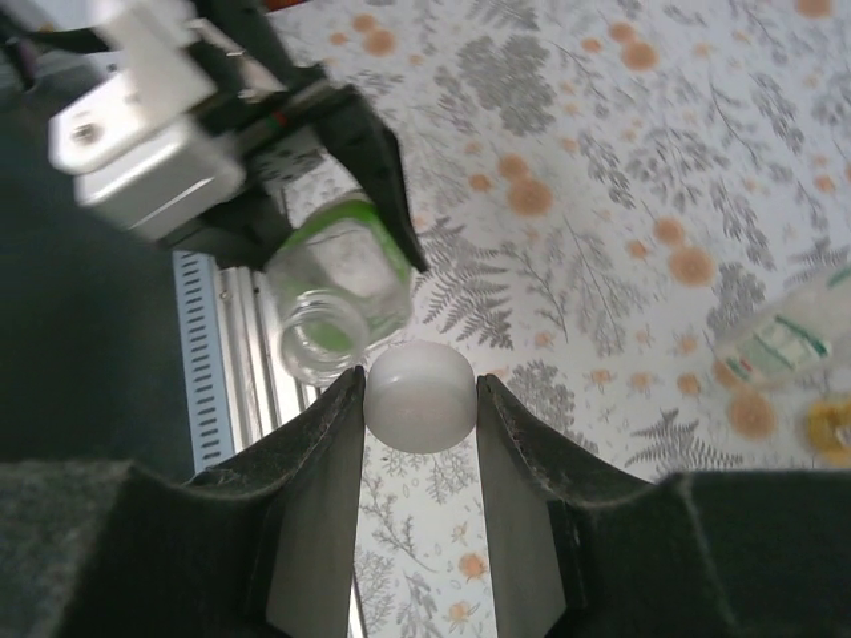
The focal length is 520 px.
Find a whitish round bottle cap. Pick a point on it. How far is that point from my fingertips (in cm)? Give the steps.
Where the fingertips would meet: pixel (421, 384), depth: about 14.9 cm
Whitish round bottle cap: pixel (420, 384), depth: about 13.5 cm
Ahead = object depth - fingertip depth = 13.5 - 14.9 = -1.4 cm
Right of the fingertips: about 0.0 cm
Down from the fingertips: about -0.2 cm
Distance = sqrt(ahead^2 + right^2 + down^2) = sqrt((-1.4)^2 + 0.0^2 + (-0.2)^2) = 1.4 cm
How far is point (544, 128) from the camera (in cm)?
57.5
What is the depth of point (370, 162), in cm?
22.5
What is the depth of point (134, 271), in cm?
57.5
